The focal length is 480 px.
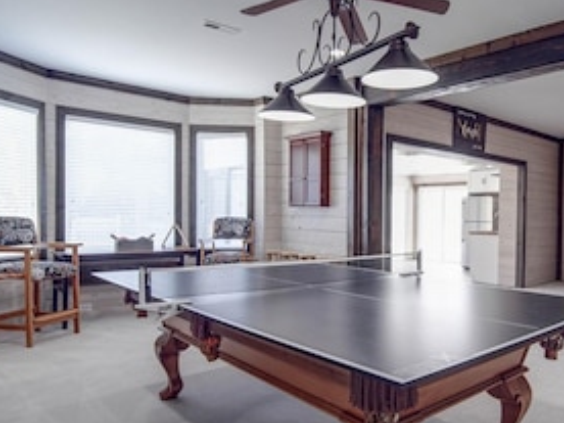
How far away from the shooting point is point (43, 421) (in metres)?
3.15

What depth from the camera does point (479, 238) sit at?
8238 millimetres

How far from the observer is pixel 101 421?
309 centimetres

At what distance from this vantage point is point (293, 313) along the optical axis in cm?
216

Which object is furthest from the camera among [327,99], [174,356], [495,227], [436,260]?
[436,260]

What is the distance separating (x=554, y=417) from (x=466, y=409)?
1.74 feet

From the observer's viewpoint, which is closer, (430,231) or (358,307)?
(358,307)

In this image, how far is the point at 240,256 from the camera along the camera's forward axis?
6.33m

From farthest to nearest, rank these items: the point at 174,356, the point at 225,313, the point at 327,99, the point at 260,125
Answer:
the point at 260,125 > the point at 174,356 > the point at 327,99 > the point at 225,313

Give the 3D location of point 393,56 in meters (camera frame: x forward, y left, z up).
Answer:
(2.12, -0.52, 0.70)

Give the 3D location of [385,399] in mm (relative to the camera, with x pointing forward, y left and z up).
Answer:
(1486, -342, -602)

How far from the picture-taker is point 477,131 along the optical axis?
6383 millimetres

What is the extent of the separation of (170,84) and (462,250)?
7751 millimetres

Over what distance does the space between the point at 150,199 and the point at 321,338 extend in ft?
17.9

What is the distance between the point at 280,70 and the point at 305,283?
2.97 meters

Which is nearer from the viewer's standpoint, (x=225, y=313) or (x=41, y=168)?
(x=225, y=313)

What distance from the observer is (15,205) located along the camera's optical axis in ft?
19.1

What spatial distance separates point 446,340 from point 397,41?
1.34 meters

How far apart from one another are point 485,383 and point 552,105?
514 cm

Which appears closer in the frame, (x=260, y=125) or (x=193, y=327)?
(x=193, y=327)

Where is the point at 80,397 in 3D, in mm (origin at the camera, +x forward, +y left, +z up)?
(3520, 1227, -1221)

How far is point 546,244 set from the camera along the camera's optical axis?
7.80 meters

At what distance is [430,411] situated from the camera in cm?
164
